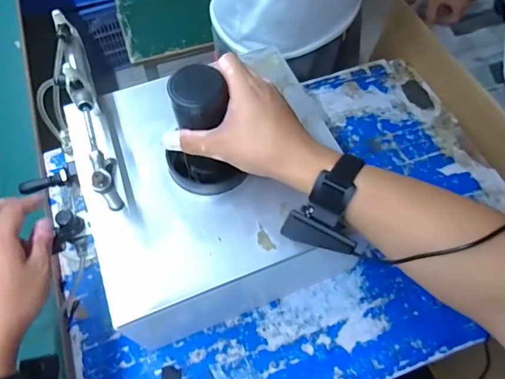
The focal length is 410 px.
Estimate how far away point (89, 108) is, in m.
0.466
